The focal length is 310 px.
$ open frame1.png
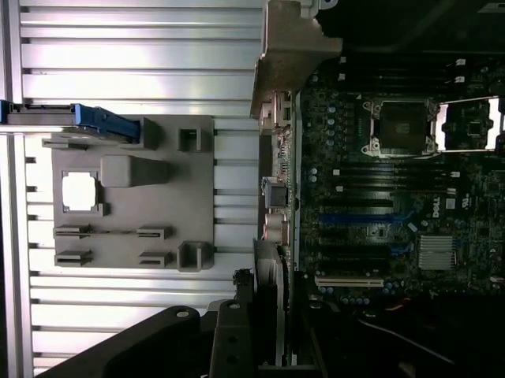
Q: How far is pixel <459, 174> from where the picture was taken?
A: Somewhere near 38.0 cm.
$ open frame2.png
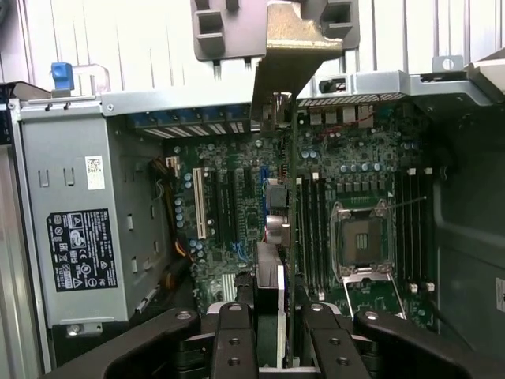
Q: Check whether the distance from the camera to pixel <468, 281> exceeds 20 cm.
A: Yes
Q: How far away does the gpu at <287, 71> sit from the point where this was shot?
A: Somewhere near 10.4 cm.
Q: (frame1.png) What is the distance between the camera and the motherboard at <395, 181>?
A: Roughly 39.8 cm.
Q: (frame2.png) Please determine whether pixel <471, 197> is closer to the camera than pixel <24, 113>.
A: No
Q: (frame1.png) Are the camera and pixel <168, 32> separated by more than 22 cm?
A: Yes
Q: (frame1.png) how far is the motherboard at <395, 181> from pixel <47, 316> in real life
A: About 51.9 cm apart.
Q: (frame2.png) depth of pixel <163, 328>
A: I'd estimate 9.3 cm.
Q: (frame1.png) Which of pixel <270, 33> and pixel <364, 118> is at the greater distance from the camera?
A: Pixel <364, 118> sits farther back.
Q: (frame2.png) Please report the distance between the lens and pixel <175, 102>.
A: The camera is 23.2 cm from pixel <175, 102>.
